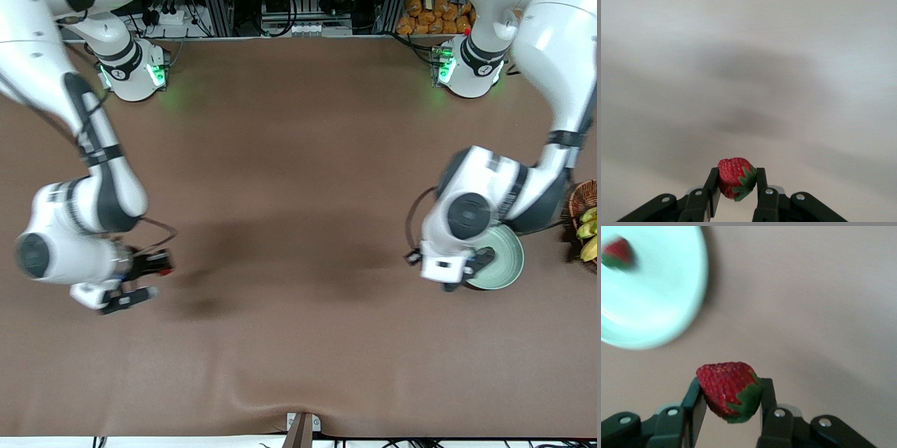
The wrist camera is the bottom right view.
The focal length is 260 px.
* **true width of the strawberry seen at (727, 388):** 0.03m.
